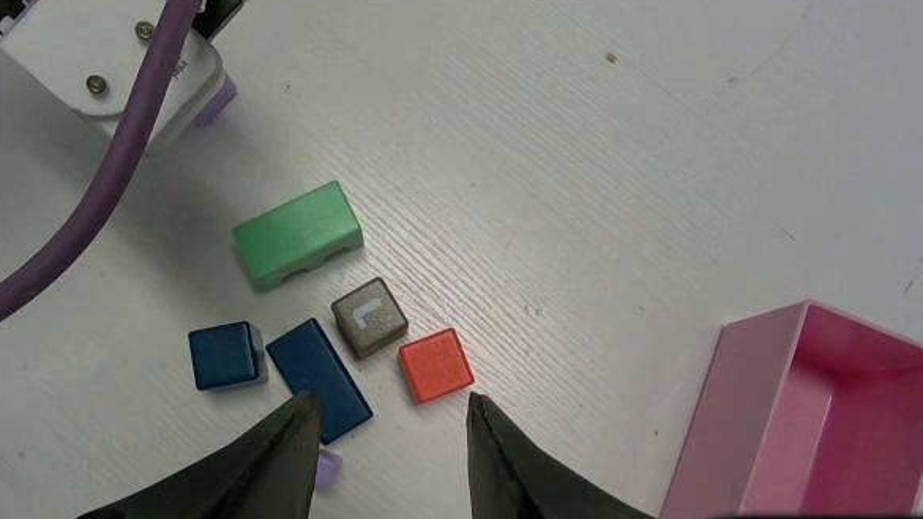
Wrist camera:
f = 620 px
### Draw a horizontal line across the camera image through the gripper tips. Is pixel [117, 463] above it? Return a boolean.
false

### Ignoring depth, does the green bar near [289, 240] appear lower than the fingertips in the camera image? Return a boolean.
false

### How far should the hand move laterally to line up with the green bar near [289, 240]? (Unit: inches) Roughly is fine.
2 in to the left

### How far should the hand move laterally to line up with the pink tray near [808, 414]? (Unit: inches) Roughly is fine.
9 in to the right

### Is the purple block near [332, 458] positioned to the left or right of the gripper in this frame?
left

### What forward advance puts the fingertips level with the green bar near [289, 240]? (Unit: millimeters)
approx. 151 mm

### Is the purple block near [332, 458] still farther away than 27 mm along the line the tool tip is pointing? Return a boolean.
true

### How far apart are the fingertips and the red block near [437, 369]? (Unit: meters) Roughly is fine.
approx. 0.15 m

